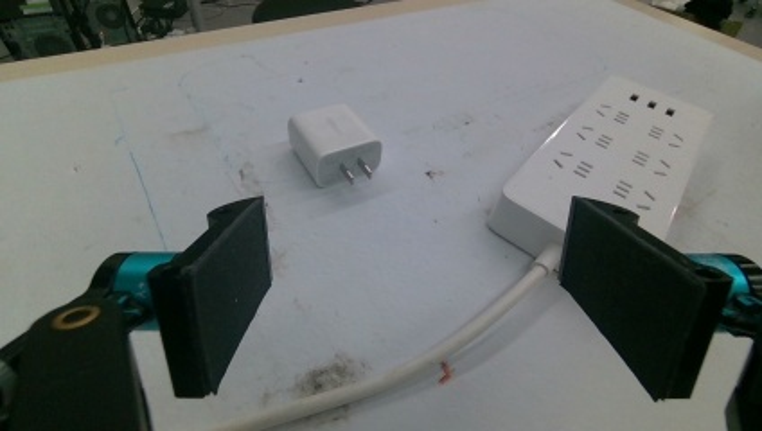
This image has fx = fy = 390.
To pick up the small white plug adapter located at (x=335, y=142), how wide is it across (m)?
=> Roughly 0.053 m
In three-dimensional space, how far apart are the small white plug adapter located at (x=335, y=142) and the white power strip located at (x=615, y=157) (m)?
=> Roughly 0.186 m
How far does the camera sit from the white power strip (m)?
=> Roughly 0.259 m
